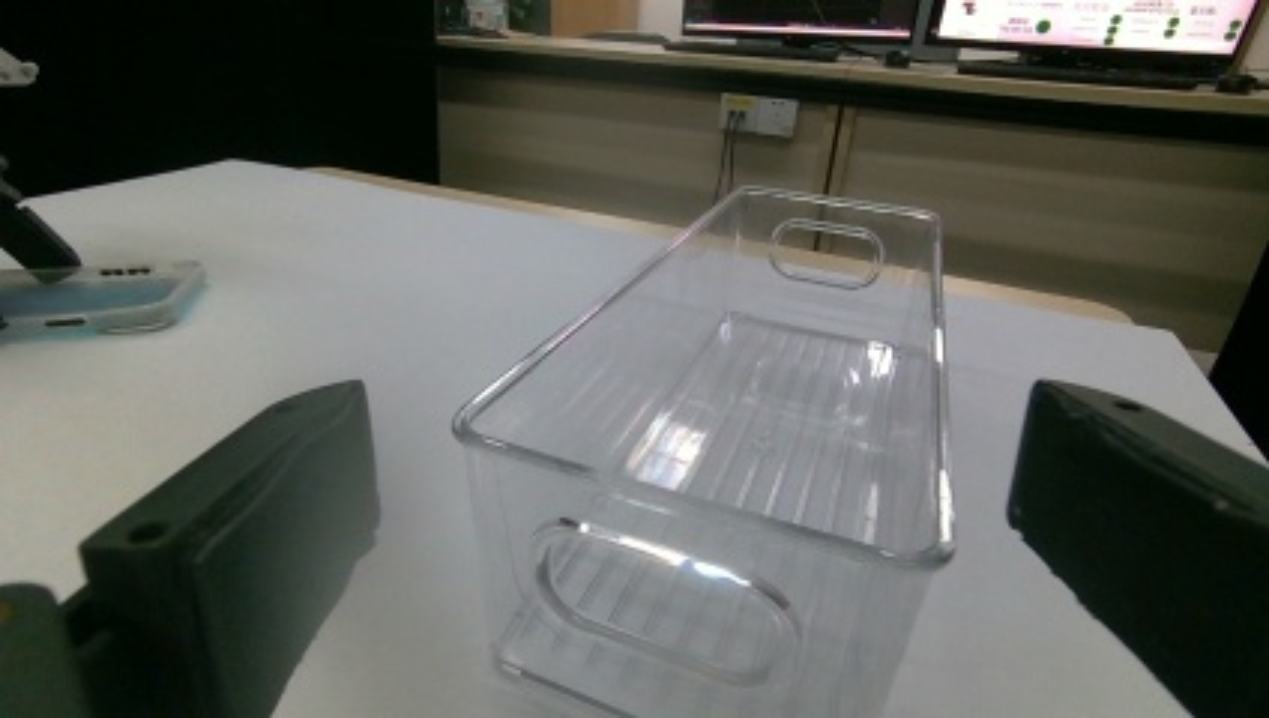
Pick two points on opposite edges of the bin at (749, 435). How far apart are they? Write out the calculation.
True size ≈ 10.1 cm
Edge pixels: (465, 451), (947, 451)
Size in pixels = 947 - 465 = 482 px
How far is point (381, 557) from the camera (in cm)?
20.2
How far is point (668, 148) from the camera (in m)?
1.568
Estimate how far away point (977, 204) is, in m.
1.400
